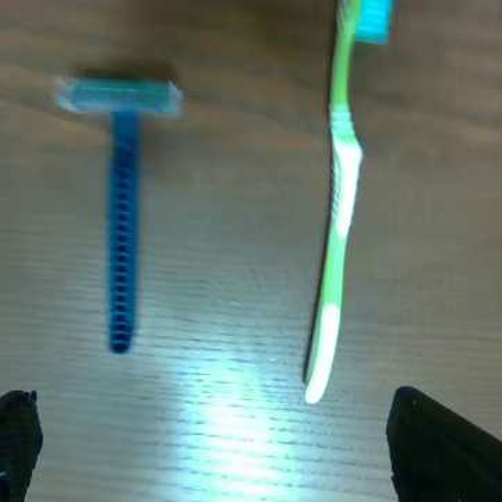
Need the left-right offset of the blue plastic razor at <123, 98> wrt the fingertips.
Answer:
0.029 m left
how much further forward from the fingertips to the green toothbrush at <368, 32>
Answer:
0.121 m
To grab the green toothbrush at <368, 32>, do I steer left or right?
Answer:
right
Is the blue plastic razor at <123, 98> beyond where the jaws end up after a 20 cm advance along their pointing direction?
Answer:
no
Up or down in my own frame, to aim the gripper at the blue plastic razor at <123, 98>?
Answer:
up
